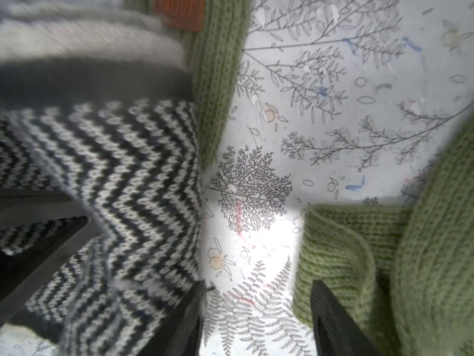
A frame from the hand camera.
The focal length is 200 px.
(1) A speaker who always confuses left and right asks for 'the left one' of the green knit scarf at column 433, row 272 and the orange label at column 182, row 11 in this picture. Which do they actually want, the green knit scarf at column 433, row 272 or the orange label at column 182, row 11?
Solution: The green knit scarf
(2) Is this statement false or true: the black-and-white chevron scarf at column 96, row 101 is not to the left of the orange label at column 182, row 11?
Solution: False
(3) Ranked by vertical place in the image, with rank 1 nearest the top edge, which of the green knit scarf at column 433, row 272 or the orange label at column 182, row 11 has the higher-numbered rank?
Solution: The green knit scarf
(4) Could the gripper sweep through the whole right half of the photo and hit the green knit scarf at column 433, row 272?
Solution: Yes
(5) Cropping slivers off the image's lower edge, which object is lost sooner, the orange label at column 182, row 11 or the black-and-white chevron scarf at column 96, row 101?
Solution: The black-and-white chevron scarf
